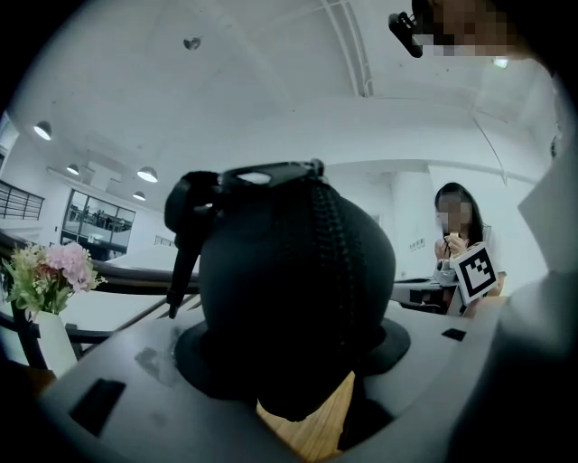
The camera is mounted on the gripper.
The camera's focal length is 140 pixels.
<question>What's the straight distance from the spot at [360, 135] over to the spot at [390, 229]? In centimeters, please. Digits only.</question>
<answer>212.8</answer>
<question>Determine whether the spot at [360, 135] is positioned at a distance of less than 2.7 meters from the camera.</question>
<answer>yep</answer>
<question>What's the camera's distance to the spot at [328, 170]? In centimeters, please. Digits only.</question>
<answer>143.5</answer>
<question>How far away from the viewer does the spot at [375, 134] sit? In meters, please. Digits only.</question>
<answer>1.166</answer>
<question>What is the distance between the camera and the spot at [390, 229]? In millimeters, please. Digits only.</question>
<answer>2540</answer>
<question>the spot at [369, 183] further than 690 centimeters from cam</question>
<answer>nope</answer>
